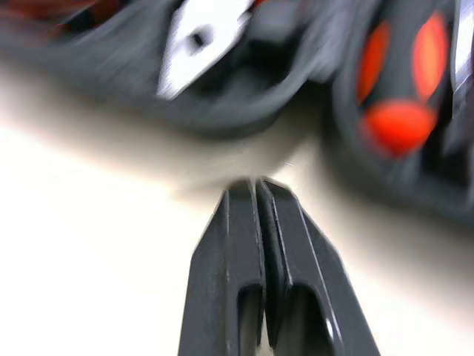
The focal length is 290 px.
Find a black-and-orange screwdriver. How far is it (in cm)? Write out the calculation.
Position in the image: (404, 70)
Edge pixels: (360, 75), (447, 79)
Size in pixels = √((447 − 360)² + (79 − 75)²) = 87 px
Real size ≈ 3.1 cm
Depth = focal length × real size ÷ size in pixels = 290 × 3.1 ÷ 87 = 10.3 cm
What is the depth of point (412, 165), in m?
0.093
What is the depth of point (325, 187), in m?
0.107
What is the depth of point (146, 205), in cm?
10.4
